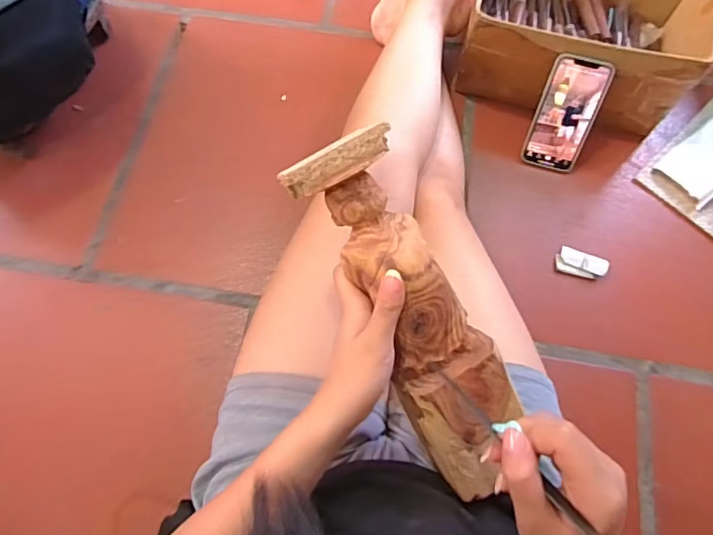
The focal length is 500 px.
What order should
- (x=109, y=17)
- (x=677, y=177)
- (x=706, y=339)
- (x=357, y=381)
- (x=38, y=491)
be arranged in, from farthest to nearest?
(x=109, y=17), (x=677, y=177), (x=706, y=339), (x=38, y=491), (x=357, y=381)

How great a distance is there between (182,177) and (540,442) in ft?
2.04

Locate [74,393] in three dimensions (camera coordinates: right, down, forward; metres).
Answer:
(-0.368, 0.164, 0.658)

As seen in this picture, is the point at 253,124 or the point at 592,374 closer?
the point at 592,374

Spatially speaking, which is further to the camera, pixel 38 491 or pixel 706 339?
pixel 706 339

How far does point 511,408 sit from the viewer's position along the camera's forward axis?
1.333ft

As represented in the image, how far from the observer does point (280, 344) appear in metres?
0.50

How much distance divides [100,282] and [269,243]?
9.51 inches

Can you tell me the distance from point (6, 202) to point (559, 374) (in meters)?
0.83

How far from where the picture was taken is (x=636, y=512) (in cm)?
62.2

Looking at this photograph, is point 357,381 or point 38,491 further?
point 38,491

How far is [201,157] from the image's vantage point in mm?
758

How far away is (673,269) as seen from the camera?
27.52 inches

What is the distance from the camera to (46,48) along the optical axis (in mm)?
666

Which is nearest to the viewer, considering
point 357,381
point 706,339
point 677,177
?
point 357,381

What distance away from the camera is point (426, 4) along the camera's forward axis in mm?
712

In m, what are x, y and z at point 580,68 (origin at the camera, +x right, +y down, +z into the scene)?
(0.310, -0.276, 0.697)

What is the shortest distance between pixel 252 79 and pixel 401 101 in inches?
12.08

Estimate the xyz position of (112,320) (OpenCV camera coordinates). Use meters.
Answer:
(-0.333, 0.072, 0.687)

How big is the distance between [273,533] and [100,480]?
0.40 meters

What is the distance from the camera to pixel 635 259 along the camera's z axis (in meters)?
0.71

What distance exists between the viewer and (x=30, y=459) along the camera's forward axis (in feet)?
2.04

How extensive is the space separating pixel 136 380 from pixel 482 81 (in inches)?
26.38
